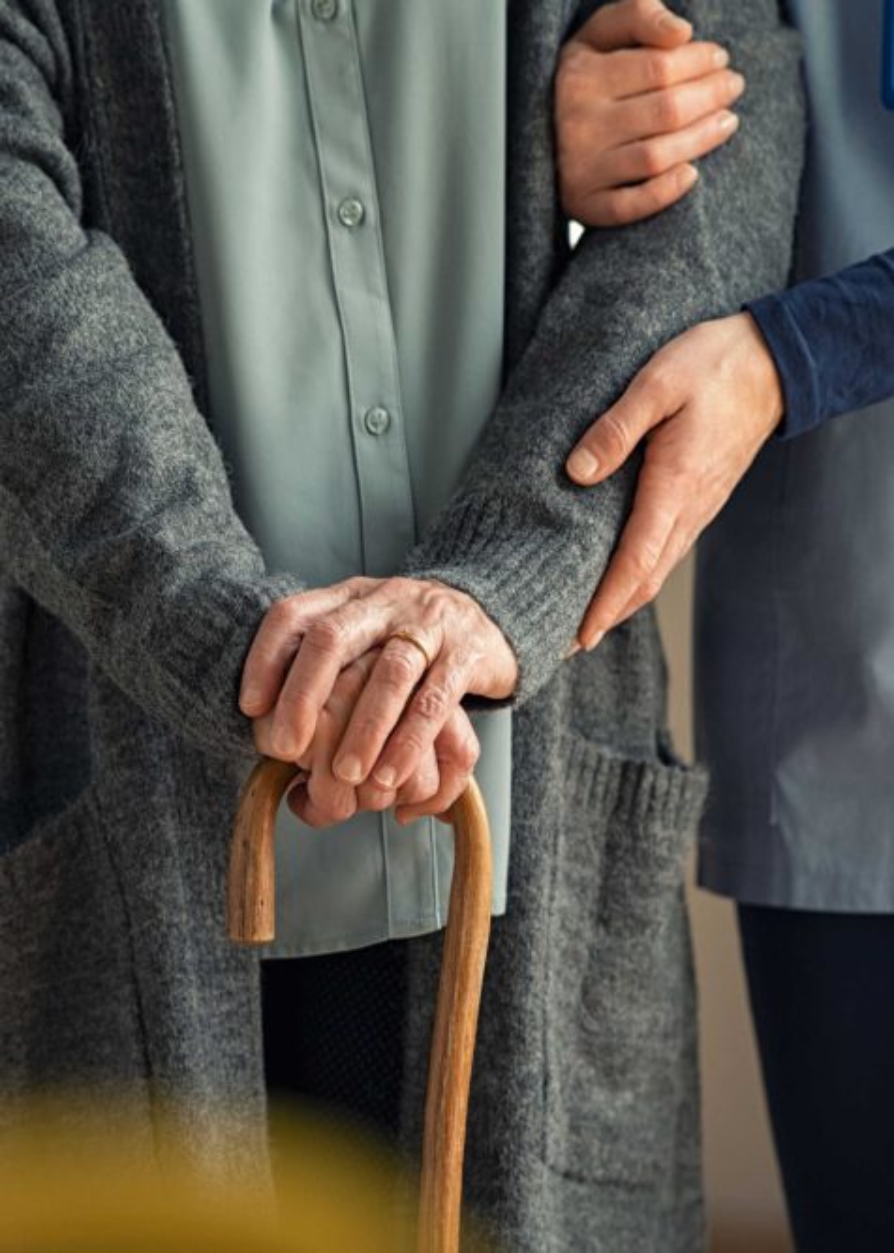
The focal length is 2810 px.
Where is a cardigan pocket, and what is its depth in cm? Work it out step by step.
Location: (620, 970)
Opposite edges: (616, 1184), (624, 759)
Span in the image = sqrt((624 - 616)^2 + (1184 - 759)^2) = 425 px
True span ≈ 21.9 cm
Distance = focal length * true span / span in the image = 2810 * 21.9 / 425 = 144.8 cm
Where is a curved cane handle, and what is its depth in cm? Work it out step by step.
Location: (256, 853)
Opposite edges: (245, 943), (267, 757)
Span in the image = sqrt((267 - 245)^2 + (943 - 757)^2) = 187 px
True span ≈ 7.8 cm
Distance = focal length * true span / span in the image = 2810 * 7.8 / 187 = 117.2 cm
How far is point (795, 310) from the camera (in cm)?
135.0
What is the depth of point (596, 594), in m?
1.322
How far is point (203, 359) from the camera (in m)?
1.356
